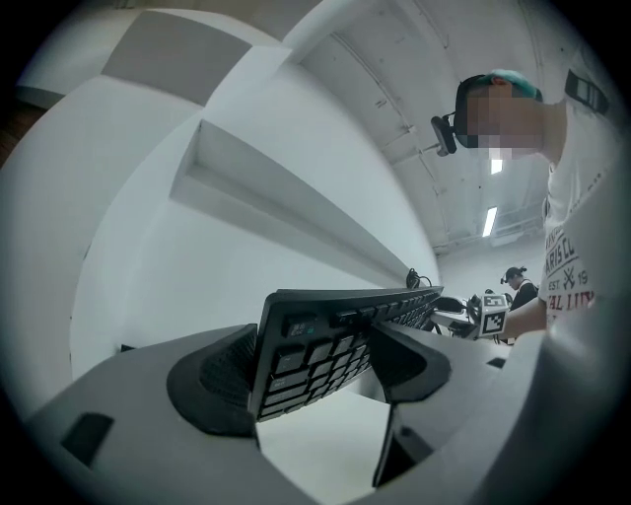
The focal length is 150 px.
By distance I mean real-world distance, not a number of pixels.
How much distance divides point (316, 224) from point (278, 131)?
1.289ft

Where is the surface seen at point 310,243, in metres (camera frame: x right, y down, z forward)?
(-0.025, -0.037, 0.636)

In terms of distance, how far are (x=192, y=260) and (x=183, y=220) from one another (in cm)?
11.6

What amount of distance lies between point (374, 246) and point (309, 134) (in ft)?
2.051

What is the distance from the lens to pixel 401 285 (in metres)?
1.304

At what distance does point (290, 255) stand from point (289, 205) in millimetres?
193

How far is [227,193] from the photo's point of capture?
429 millimetres

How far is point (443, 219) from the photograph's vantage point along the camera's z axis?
2089mm

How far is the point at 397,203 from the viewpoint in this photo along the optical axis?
122.5 centimetres

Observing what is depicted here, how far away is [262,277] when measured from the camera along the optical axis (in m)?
0.457

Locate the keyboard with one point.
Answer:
(329,340)

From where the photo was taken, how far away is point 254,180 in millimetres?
438

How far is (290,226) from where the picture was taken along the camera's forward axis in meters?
0.581

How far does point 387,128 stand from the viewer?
1.178 meters

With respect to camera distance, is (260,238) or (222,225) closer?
(222,225)

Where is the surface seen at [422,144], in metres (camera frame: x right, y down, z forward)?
(1.161, -1.170, 1.202)

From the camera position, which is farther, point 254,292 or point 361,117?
point 361,117

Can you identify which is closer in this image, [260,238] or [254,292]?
[254,292]
